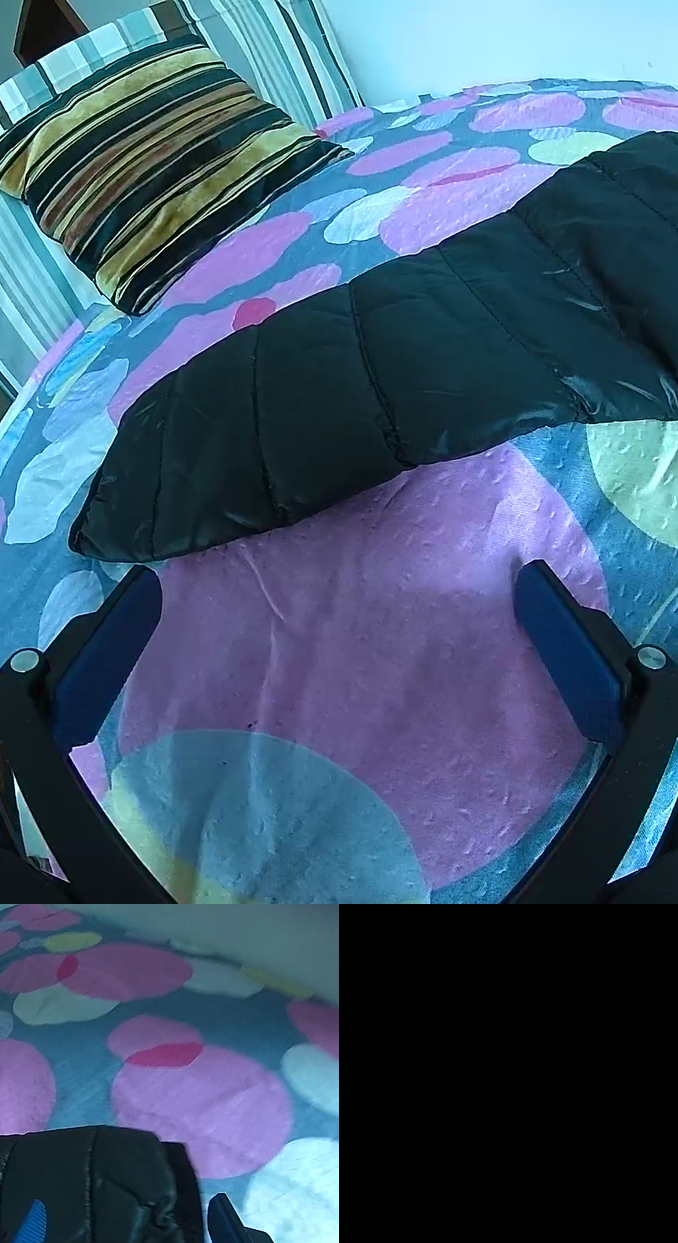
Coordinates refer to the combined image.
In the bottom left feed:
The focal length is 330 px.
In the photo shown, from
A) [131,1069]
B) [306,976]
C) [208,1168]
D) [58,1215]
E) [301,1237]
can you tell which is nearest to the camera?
[58,1215]

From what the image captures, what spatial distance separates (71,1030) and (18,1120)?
11.9 centimetres

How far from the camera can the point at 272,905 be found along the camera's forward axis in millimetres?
365

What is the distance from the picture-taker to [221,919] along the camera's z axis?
41.8 cm

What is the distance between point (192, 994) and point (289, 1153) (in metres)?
0.226

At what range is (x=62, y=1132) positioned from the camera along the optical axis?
0.195 metres

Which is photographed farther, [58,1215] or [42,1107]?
[42,1107]

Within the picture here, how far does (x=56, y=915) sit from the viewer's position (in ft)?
2.047

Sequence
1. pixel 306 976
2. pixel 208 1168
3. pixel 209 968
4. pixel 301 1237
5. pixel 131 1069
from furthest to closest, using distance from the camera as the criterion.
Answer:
pixel 209 968 > pixel 306 976 > pixel 131 1069 > pixel 208 1168 > pixel 301 1237

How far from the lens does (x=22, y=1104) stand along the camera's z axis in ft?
0.794

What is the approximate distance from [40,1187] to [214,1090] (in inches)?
6.01

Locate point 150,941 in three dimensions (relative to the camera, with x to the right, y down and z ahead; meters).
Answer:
(-0.025, -0.217, 0.501)

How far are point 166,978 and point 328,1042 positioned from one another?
0.212 m

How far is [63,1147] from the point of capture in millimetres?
186

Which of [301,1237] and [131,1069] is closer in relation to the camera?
[301,1237]

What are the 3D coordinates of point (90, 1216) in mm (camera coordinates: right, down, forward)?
(-40, 73, 150)

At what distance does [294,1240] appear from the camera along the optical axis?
0.169 metres

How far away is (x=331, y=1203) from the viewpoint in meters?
0.188

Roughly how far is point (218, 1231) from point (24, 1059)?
0.251 meters

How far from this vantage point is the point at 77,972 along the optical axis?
1.375 feet

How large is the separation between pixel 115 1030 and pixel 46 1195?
0.192 m

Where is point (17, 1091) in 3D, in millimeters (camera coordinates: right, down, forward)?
(-128, 12, 253)

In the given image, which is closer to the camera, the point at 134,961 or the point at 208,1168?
the point at 208,1168
